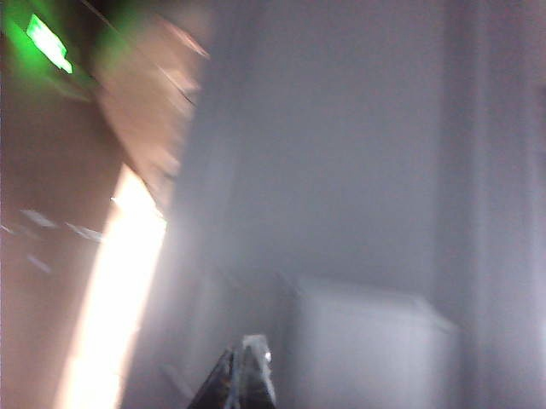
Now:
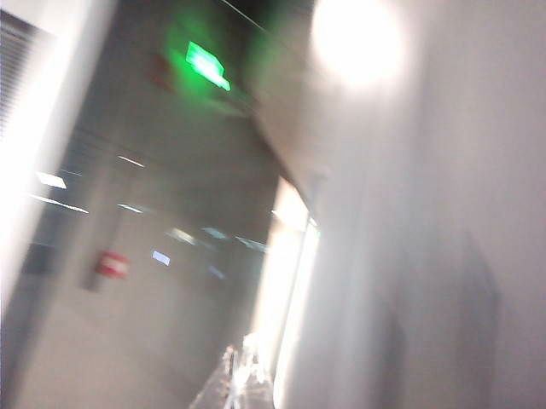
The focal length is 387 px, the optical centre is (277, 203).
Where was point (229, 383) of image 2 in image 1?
on the gripper
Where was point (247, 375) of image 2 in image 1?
on the gripper
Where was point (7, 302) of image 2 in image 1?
out of view
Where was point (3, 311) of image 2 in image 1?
out of view
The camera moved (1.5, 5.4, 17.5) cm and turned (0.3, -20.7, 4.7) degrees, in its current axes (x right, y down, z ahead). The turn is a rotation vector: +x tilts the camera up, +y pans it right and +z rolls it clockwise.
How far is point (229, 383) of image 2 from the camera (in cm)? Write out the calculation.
Match in image 1: it moves with the camera, so can't triangulate
Depth ~ 8.3 cm
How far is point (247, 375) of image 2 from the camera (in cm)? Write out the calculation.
Match in image 1: it moves with the camera, so can't triangulate
Depth ~ 8.4 cm
